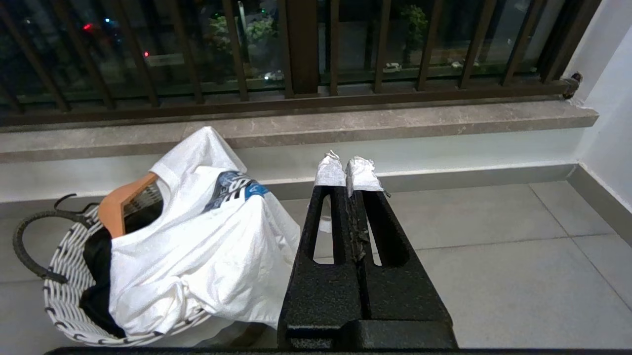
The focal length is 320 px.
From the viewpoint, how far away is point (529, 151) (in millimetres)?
986

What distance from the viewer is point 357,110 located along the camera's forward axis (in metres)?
0.933

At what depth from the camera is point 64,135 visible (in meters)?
0.897

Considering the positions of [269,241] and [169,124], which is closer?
[269,241]

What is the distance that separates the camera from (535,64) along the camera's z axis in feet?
3.121

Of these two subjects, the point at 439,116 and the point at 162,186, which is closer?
the point at 162,186

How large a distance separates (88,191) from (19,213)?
24.7cm

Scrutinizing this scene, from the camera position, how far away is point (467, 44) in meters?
0.873

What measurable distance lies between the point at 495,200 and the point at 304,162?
0.612 meters

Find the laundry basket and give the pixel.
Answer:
[64,295]

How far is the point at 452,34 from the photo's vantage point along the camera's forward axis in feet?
2.793

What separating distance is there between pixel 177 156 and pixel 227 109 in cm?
27.1

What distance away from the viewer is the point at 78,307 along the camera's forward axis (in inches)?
20.79

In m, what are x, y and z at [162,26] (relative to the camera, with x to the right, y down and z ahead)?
(-0.389, -0.373, 0.797)

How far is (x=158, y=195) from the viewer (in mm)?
678

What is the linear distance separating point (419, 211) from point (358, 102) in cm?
38.3

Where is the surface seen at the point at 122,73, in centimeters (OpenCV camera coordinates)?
(-53.3, -28.0, 86.8)

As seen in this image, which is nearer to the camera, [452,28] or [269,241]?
[269,241]
